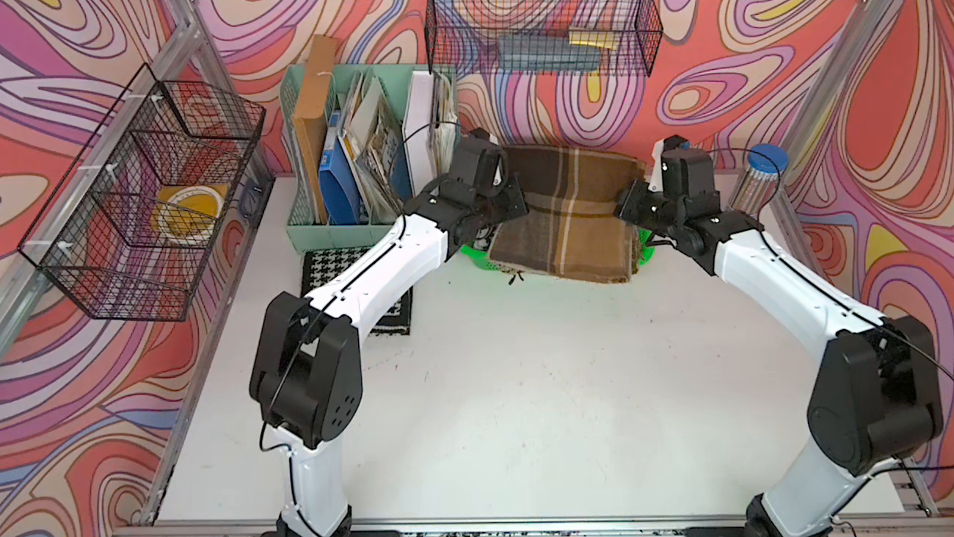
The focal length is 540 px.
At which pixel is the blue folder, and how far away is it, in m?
(342, 200), 0.980 m
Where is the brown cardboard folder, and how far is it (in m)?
(311, 122), 0.847 m
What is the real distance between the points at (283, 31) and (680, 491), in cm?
103.3
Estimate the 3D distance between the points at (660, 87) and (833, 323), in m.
0.713
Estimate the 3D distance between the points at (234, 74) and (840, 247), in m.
1.235
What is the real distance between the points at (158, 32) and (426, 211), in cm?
60.7
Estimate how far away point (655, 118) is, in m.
1.164
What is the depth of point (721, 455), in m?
0.843
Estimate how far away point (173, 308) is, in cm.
68.4
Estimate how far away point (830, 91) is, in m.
1.066
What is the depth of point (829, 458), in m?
0.508
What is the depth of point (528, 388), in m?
0.910
